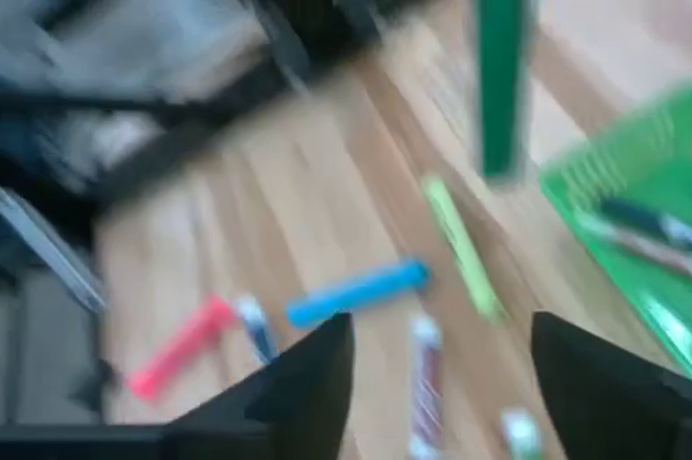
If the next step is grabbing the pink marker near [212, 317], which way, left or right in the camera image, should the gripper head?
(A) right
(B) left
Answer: (B) left
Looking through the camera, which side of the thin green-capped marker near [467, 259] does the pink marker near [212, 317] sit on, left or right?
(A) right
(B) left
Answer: (B) left
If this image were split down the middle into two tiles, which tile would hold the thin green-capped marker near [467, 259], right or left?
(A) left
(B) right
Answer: (B) right
